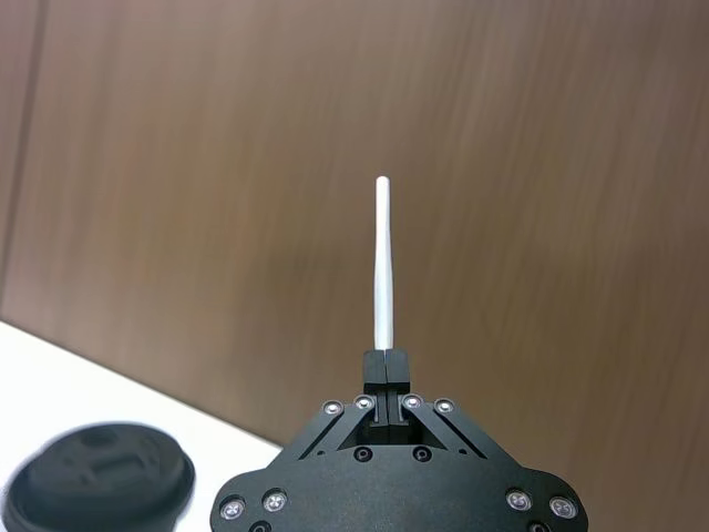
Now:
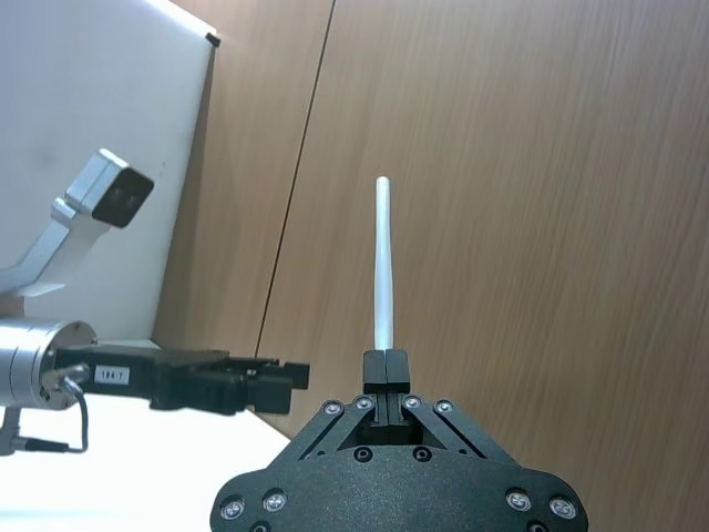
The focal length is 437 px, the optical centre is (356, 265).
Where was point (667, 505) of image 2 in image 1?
[416, 348]
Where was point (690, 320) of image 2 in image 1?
[442, 181]
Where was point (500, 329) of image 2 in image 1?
[279, 202]
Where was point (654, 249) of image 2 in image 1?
[417, 114]
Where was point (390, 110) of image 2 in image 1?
out of view
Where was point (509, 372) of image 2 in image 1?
[288, 245]
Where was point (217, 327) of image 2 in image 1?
out of view
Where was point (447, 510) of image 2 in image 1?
on the gripper
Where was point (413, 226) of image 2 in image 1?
[189, 92]
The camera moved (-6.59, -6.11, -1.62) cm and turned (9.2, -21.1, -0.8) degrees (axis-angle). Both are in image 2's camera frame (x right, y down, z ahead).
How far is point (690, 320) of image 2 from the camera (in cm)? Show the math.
Same point in image 1: (442, 181)
Lens distortion: small
Corrected for the turn = (442, 181) rotated by (-9.2, 21.1, 0.8) degrees = (629, 248)
Disparity in y = 248 - 320 = -72 px
Pixels from centre = 248 - 265 = -17 px
Depth = (focal length × move down - pixels from centre × move ahead) / disparity = (437 × (-6.11) - (-17) × (-1.62)) / (-72) = (-2670.07 - 27.54) / (-72) = -2697.61 / (-72) = 37.5 cm
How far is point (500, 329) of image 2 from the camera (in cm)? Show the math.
Same point in image 1: (279, 202)
Lens distortion: small
Corrected for the turn = (279, 202) rotated by (-9.2, 21.1, 0.8) degrees = (442, 273)
Disparity in x = 442 - 500 = -58 px
Pixels from centre = 442 - 356 = 86 px
Depth = (focal length × move right - pixels from centre × move ahead) / disparity = (437 × (-6.59) - 86 × (-1.62)) / (-58) = (-2879.83 - (-139.32)) / (-58) = -2740.51 / (-58) = 47.3 cm
